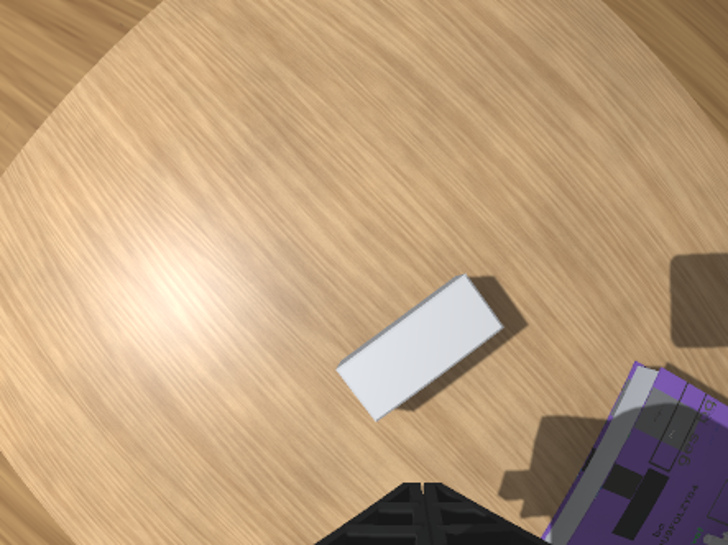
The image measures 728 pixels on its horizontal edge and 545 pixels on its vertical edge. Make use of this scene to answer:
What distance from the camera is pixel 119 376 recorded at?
0.653 feet

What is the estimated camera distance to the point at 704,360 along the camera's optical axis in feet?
0.63

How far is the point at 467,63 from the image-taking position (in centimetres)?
20.1

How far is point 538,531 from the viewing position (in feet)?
0.62

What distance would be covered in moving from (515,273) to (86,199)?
7.77 inches

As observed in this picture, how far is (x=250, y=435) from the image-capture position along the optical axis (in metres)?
0.20

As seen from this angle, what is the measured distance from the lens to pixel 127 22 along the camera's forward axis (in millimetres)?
211

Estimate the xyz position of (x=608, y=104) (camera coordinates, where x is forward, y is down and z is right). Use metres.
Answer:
(0.199, -0.081, 0.113)

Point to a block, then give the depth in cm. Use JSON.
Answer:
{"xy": [419, 347], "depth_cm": 16.9}

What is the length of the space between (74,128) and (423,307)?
7.41 inches

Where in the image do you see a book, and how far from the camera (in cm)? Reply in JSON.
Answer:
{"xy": [694, 490], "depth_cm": 16.5}

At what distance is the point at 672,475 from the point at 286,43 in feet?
0.84

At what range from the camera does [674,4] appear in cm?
20.3

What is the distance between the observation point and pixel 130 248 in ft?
0.66

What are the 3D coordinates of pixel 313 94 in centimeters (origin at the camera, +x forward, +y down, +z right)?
(20.3, -7.8, -2.2)
